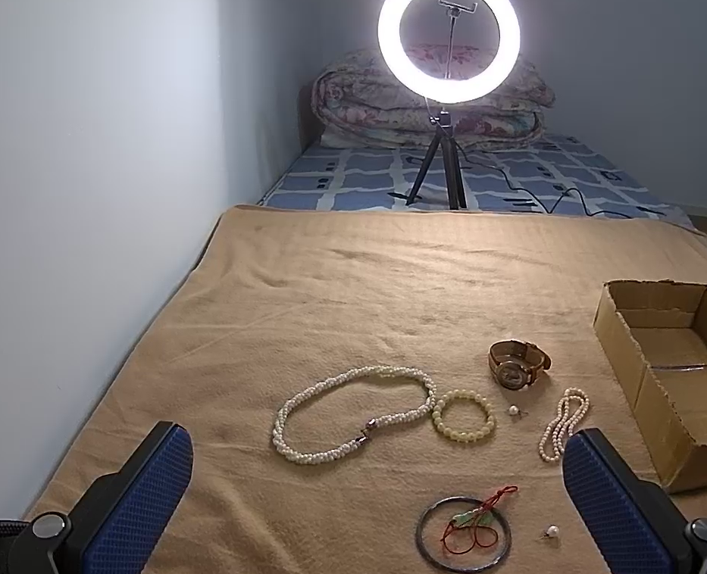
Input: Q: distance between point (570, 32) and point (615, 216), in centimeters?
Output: Close to 114.4 centimeters.
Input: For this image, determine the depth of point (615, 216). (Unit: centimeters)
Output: Looks like 87.9 centimeters.
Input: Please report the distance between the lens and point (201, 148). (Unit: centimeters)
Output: 70.1 centimeters from the camera.
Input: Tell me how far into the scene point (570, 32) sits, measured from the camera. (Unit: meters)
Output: About 1.537 meters.
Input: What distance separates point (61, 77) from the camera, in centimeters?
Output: 35.3 centimeters or so.
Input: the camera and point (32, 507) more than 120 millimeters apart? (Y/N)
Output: Y.
